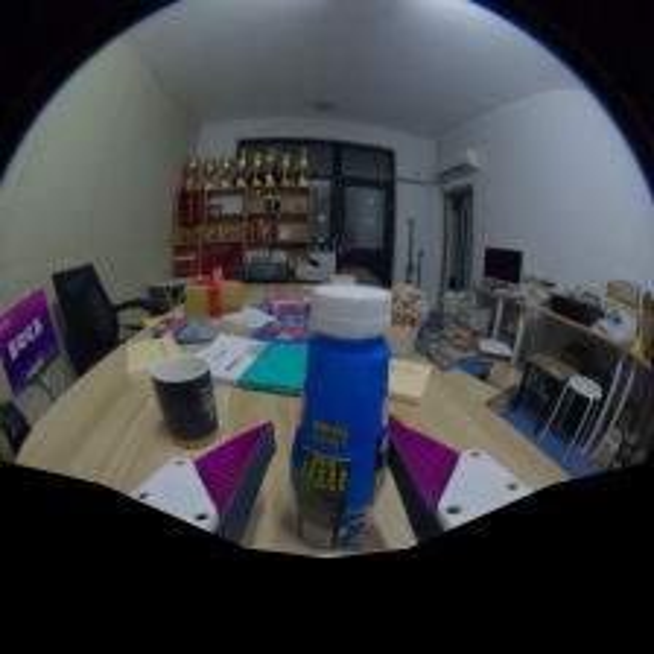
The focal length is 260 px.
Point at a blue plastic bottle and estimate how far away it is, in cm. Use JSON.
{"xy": [345, 410], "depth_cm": 11.5}
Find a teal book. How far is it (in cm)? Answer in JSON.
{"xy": [272, 369], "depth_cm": 46.1}
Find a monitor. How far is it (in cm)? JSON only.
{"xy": [503, 270], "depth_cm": 219.4}
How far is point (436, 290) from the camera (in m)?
3.963
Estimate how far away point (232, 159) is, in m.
2.769
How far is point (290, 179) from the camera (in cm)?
294.3
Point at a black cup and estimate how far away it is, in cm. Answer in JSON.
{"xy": [185, 395], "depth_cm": 24.3}
